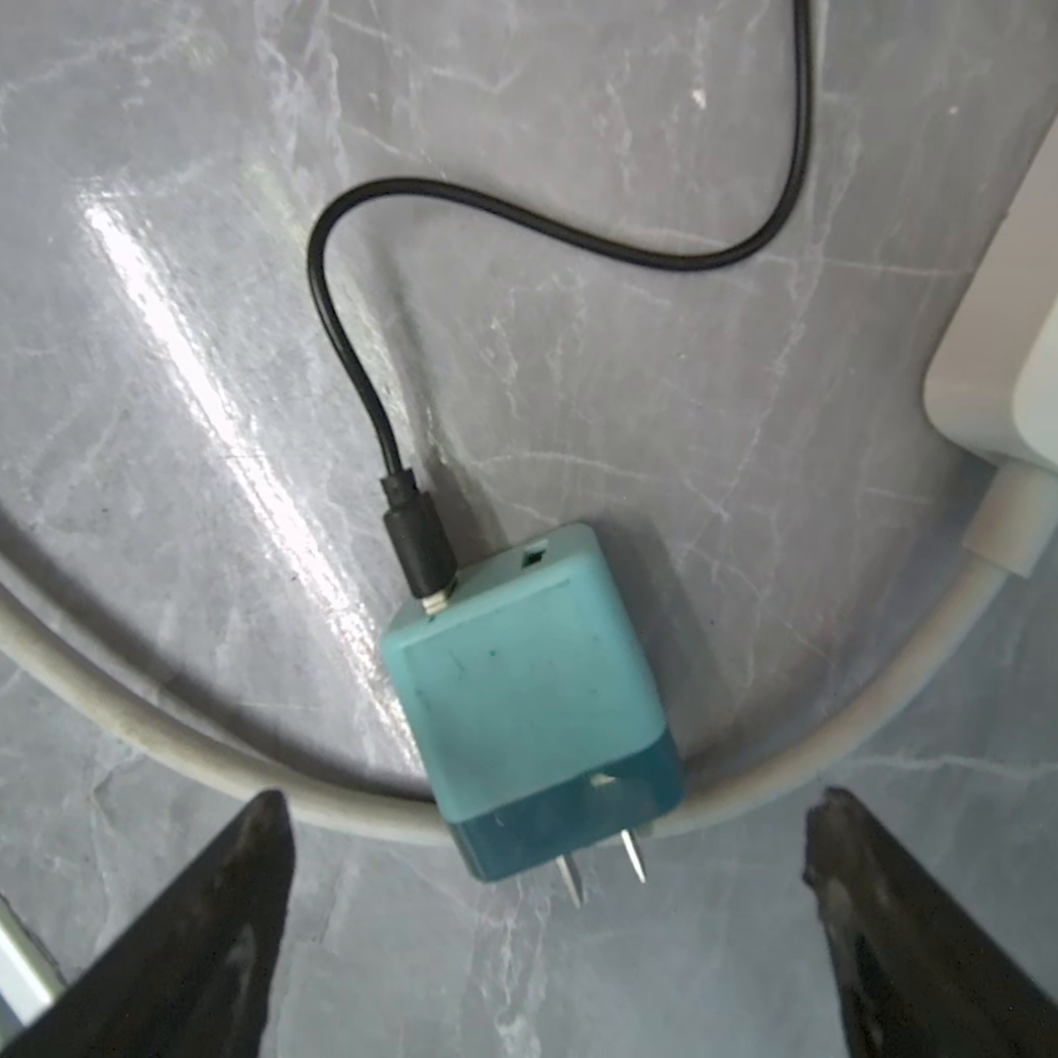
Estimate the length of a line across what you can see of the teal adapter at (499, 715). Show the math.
True size ≈ 4.1 cm
Opposite edges: (419, 747), (644, 659)
Size in the image = √((644 - 419)² + (747 - 659)²) = 242 px
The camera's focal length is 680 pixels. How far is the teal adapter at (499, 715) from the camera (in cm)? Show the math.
Distance from the camera = focal length × true size / size in the image = 680 × 4.1 / 242 = 11.5 cm
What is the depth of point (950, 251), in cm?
12.8
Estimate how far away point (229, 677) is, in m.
0.14
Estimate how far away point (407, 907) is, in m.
0.14
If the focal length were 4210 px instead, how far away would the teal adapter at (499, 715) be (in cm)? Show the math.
Distance from the camera = focal length × true size / size in the image = 4210 × 4.1 / 242 = 71.3 cm
